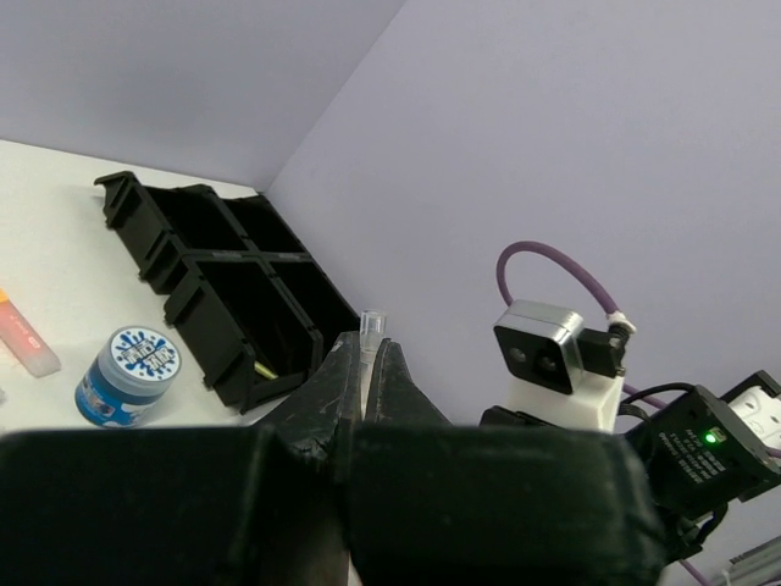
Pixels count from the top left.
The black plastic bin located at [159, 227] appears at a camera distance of 21.3 inches.
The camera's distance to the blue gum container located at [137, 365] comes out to 15.5 inches.
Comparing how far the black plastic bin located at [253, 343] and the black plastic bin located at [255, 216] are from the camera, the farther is the black plastic bin located at [255, 216].
